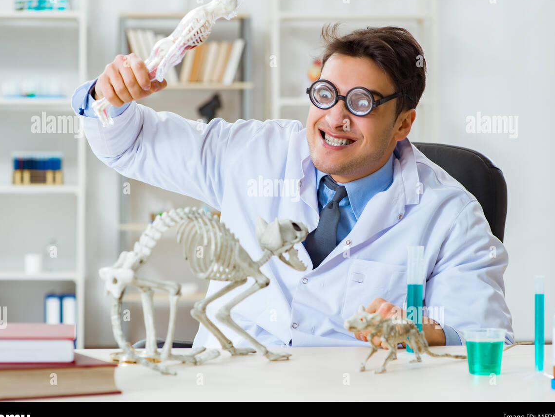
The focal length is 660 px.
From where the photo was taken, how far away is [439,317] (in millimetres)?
1404

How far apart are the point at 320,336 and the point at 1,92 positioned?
3014 millimetres

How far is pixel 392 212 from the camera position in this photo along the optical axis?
5.12 ft

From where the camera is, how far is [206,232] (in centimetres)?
98

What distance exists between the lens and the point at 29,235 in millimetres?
3810

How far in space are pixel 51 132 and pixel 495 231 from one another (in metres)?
2.90

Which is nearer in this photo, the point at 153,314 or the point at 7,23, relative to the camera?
the point at 153,314

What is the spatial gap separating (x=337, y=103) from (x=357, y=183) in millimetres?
214

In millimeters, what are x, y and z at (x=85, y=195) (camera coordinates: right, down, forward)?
(-1127, -75, 3857)

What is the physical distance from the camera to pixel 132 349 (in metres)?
0.96

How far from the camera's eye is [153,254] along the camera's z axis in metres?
3.82

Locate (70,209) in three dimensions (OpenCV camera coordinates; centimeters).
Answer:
(-122, 1, 385)

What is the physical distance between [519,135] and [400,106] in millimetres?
2577

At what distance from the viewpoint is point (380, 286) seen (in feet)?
4.92

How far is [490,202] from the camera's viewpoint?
170 cm

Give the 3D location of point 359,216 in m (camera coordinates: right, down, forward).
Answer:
(0.20, 0.02, 1.60)

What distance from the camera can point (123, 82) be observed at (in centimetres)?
135

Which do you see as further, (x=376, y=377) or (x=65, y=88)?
(x=65, y=88)

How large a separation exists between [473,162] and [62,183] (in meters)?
2.56
